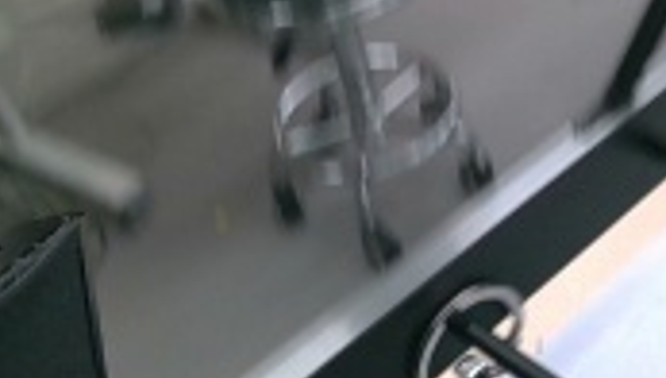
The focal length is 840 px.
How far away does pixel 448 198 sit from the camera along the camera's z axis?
1412 mm

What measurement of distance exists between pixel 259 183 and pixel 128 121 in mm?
415

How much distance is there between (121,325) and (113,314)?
0.03 metres

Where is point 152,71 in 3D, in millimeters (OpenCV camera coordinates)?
(-406, -267, 1950)

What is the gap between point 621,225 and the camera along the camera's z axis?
0.43m

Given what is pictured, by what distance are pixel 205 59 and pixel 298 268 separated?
0.74m

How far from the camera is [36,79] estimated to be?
204.5 cm

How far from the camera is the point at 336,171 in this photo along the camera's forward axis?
141.1cm

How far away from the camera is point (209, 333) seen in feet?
4.34

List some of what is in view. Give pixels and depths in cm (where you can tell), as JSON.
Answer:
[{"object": "black rack", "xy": [371, 352], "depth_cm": 16.0}, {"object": "key ring", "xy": [471, 325]}]

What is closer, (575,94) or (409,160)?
(409,160)

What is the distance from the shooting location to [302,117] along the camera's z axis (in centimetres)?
155.7

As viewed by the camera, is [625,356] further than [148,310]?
No

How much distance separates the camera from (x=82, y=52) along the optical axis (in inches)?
82.25

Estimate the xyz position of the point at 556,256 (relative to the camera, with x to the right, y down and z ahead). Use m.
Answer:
(0.050, 0.015, 0.182)

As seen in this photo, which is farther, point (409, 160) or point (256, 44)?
point (256, 44)

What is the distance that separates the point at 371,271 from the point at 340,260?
6.0cm

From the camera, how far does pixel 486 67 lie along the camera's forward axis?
1.67m
